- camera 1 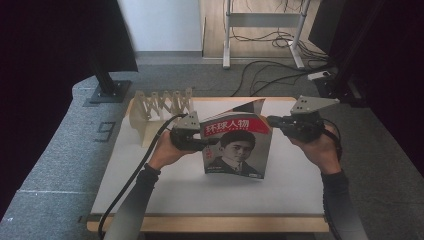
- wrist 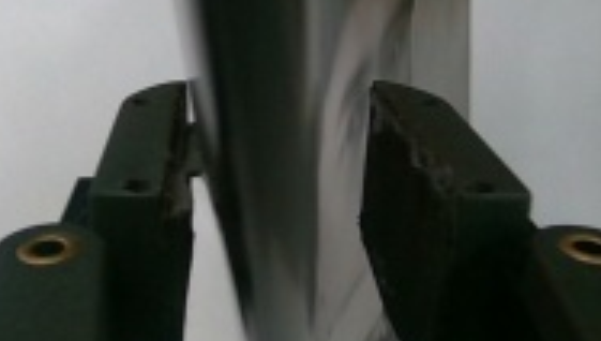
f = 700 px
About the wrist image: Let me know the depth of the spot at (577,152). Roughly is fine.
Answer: roughly 14 in
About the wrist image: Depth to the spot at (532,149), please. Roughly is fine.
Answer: roughly 14 in
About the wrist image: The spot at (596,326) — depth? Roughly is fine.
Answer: roughly 3 in
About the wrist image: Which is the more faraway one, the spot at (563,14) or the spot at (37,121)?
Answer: the spot at (563,14)
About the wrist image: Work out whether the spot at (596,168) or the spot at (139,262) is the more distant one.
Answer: the spot at (596,168)
